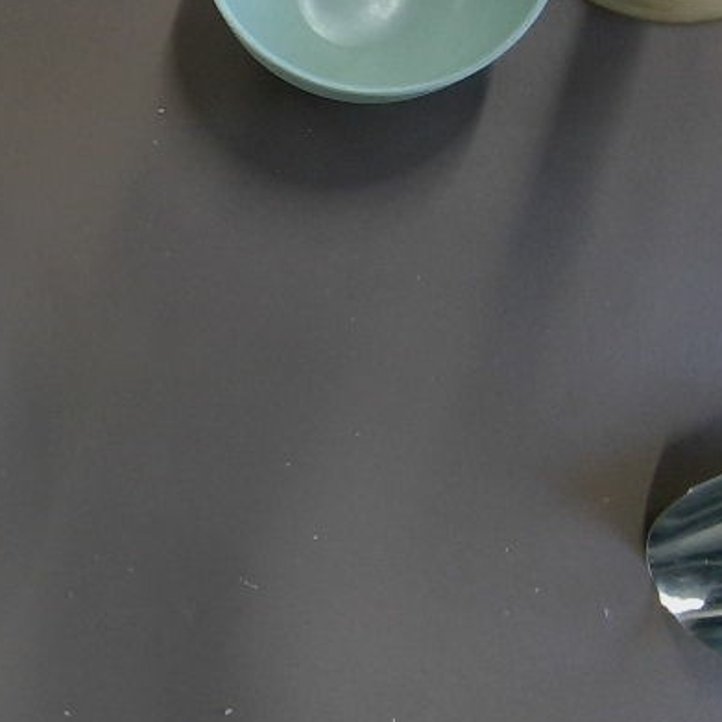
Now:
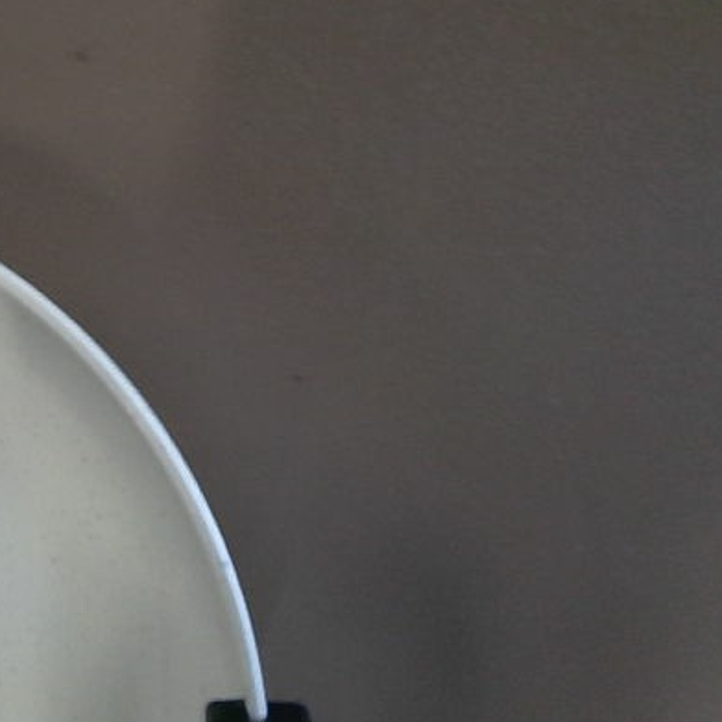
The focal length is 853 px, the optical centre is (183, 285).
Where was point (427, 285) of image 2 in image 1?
[10, 196]
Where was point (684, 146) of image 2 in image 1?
[119, 153]
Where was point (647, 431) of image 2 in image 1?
[90, 271]
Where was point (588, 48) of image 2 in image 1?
[89, 108]
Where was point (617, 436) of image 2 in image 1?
[78, 272]
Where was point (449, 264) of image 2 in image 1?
[21, 188]
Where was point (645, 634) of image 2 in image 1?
[77, 364]
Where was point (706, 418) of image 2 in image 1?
[114, 267]
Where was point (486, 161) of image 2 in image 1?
[43, 147]
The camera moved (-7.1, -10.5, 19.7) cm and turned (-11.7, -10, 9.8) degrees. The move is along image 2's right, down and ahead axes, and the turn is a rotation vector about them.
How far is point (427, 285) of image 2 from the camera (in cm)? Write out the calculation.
In image 1: (10, 196)
Lens distortion: small
Corrected for the turn = (10, 196) rotated by (11.7, 10, -9.8) degrees = (129, 37)
Disparity in x = 129 - 427 = -298 px
Pixels from centre = 129 - 183 = -54 px
Depth = (focal length * move right - pixels from centre * move ahead) / disparity = (853 * (-7.1) - (-54) * 19.7) / (-298) = (-6056.3 - (-1063.8)) / (-298) = -4992.5 / (-298) = 16.8 cm
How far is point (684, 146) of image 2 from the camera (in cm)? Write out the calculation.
In image 1: (119, 153)
Lens distortion: small
Corrected for the turn = (119, 153) rotated by (11.7, 10, -9.8) degrees = (230, -33)
Disparity in x = 230 - 684 = -454 px
Pixels from centre = 230 - 183 = 47 px
Depth = (focal length * move right - pixels from centre * move ahead) / disparity = (853 * (-7.1) - 47 * 19.7) / (-454) = (-6056.3 - 925.9) / (-454) = -6982.2 / (-454) = 15.4 cm
